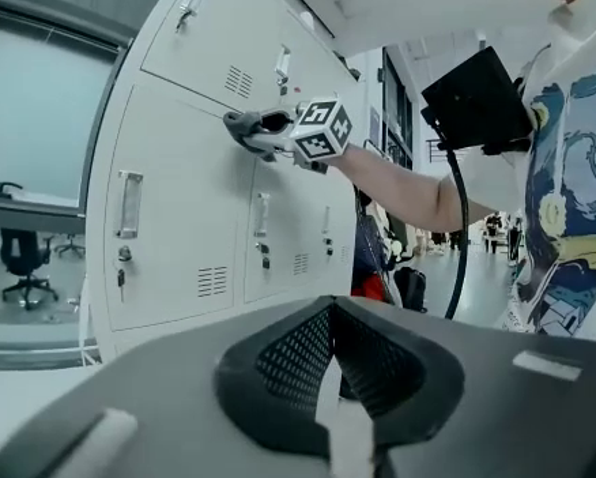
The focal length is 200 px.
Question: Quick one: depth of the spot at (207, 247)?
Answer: Its depth is about 41.9cm.

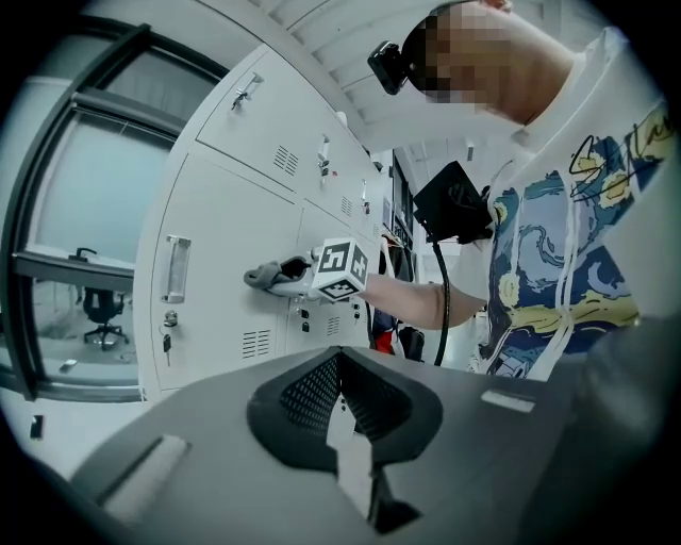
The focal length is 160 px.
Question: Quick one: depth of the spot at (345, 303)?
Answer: Its depth is about 58.9cm.

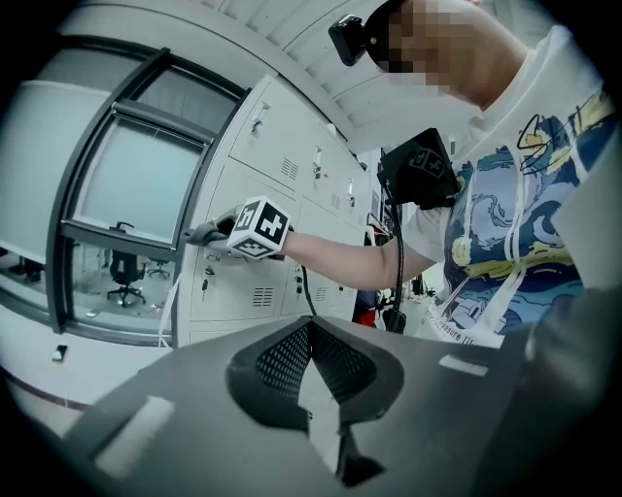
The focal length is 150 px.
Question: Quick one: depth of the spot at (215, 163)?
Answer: Its depth is about 31.1cm.

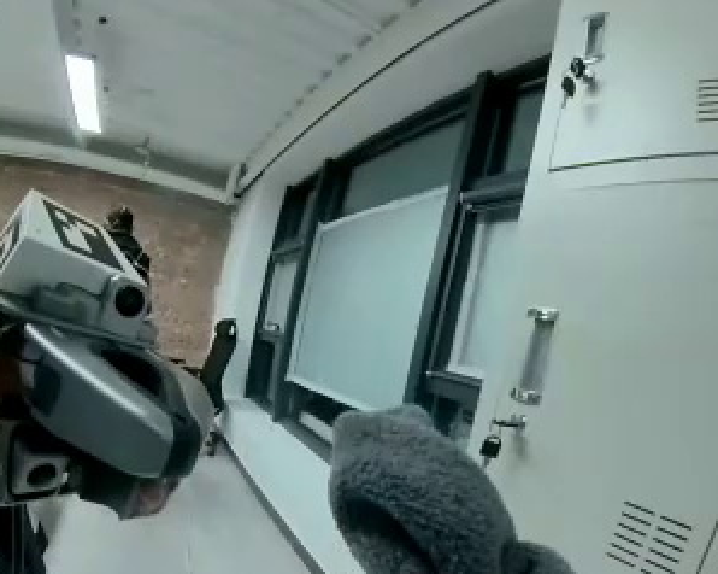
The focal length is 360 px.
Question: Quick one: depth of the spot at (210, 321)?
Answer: Its depth is about 439.8cm.

